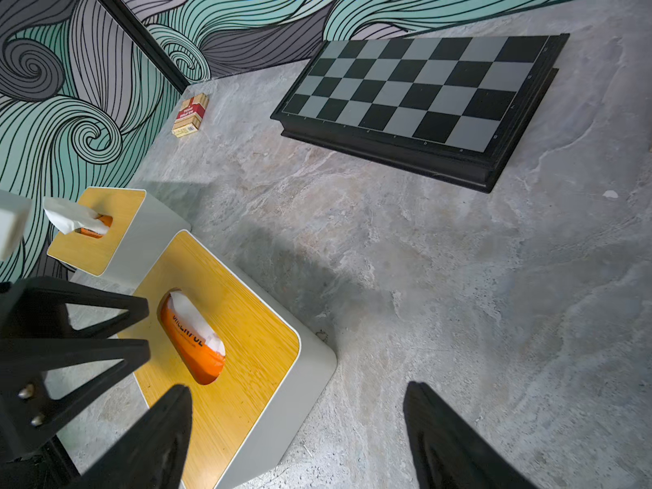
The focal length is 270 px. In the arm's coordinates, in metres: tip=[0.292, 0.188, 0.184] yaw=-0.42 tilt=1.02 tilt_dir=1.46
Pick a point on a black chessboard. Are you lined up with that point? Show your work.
Black chessboard: pixel (426, 106)
Spot straight below the gripper: (387, 399)
Error right in the picture ≈ 0.085 m
Error up in the picture ≈ 0.265 m
Picture right, in the arm's axes = (cos(yaw), sin(yaw)) = (cos(-0.42), sin(-0.42)) = (0.913, -0.408)
Picture up, in the arm's axes = (-sin(yaw), cos(yaw)) = (0.408, 0.913)
Move = error right × picture right + error up × picture up = 0.085 × (0.913, -0.408) + 0.265 × (0.408, 0.913) = (0.186, 0.207) m
Goal = tip + move = (0.292, 0.188) + (0.186, 0.207) = (0.478, 0.395) m
Length of the move = √(0.186² + 0.207²) = 0.278 m
Lined up (within 0.02 m)? 0.278 ≥ 0.02, so no
